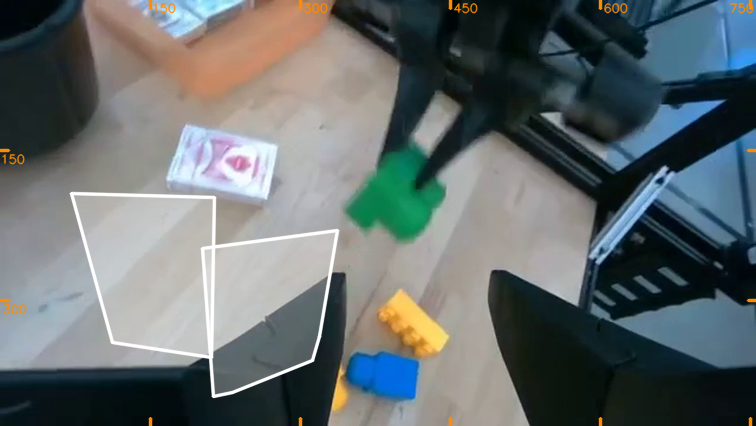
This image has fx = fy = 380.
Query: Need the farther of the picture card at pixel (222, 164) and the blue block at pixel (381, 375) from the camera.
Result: picture card
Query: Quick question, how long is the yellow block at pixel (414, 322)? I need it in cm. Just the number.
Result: 6.5
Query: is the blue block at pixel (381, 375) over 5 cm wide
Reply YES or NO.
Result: NO
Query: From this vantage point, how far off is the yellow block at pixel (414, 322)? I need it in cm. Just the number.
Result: 35.2
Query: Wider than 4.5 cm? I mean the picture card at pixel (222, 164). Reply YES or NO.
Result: YES
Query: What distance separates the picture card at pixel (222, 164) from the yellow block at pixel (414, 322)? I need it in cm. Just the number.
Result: 23.7
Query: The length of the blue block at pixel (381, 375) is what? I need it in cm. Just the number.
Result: 6.2
